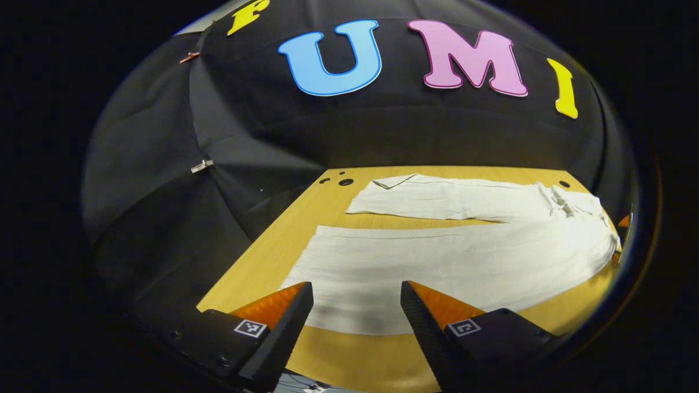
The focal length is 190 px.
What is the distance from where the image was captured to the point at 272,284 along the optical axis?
29.3 cm

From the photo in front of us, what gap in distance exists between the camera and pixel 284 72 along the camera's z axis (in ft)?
1.537

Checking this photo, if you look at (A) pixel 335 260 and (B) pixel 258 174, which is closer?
(A) pixel 335 260

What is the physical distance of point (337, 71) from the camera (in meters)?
0.439

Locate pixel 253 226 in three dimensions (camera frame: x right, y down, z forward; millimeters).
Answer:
(-448, 153, 777)

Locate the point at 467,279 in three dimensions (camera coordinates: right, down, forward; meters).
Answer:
(0.183, 0.147, 0.220)

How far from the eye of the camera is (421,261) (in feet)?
0.927

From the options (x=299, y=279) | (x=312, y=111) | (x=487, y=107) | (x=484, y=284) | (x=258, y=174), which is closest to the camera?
(x=484, y=284)

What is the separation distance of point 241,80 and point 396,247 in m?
0.837

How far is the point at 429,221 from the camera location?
0.382 m

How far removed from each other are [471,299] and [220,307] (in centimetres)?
44.8

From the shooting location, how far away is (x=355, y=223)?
430 millimetres

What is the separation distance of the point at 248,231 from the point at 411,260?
758mm

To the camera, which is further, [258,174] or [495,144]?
[258,174]

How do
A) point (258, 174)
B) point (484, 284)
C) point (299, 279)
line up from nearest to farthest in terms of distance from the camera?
point (484, 284) → point (299, 279) → point (258, 174)

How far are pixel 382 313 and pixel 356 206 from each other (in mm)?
321

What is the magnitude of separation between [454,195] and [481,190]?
3.64 inches

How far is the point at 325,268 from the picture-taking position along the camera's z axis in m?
0.313

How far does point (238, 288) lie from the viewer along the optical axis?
28.8cm

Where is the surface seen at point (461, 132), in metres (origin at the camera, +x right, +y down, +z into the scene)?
(0.348, -0.235, 0.476)

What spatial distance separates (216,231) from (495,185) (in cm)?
105.9

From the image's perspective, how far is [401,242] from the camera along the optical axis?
1.107ft

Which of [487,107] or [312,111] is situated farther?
[312,111]
